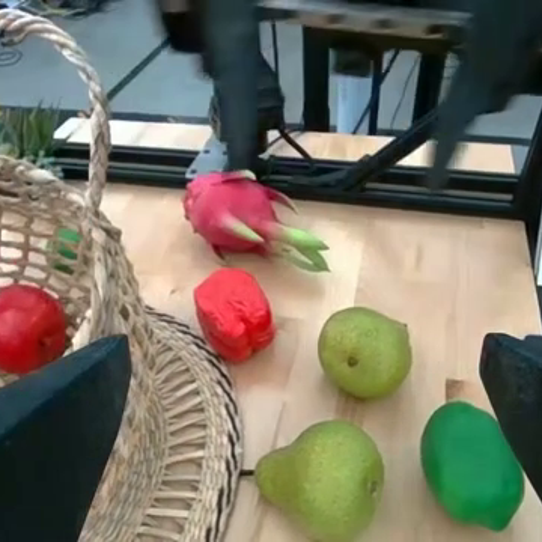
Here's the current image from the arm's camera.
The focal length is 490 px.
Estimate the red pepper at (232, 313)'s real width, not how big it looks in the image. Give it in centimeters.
About 6.7 centimeters across.
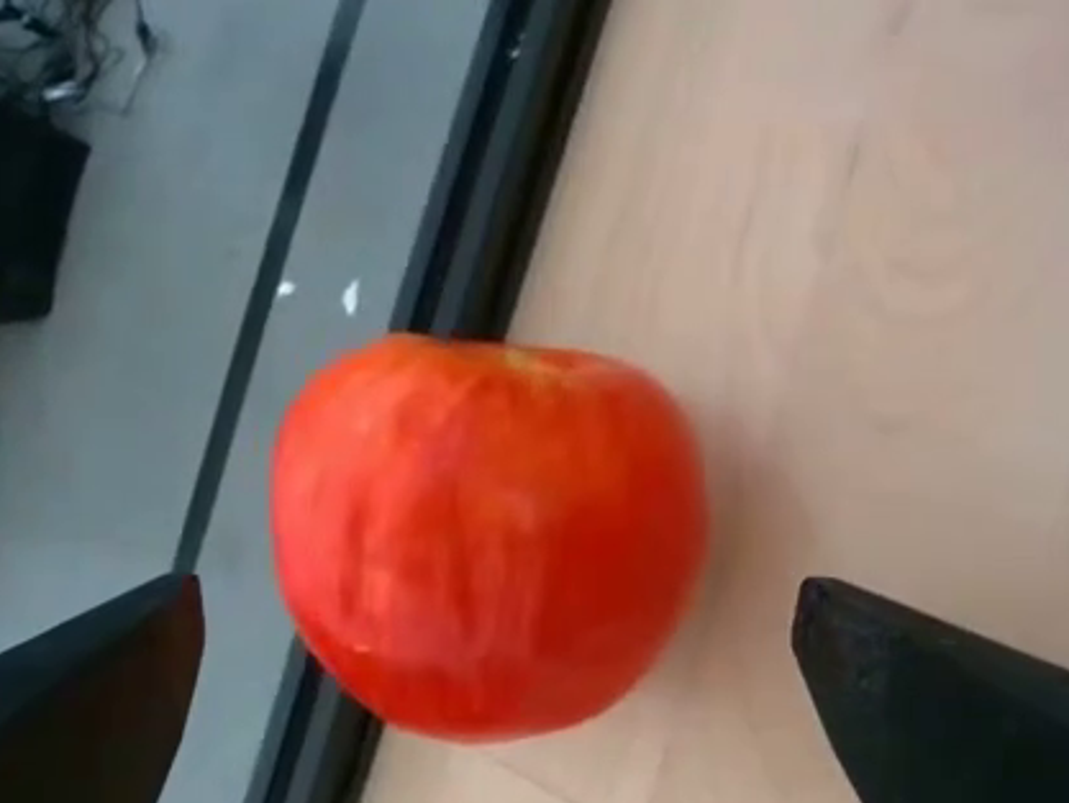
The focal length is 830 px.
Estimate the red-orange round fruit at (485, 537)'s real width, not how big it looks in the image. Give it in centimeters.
About 6.8 centimeters across.
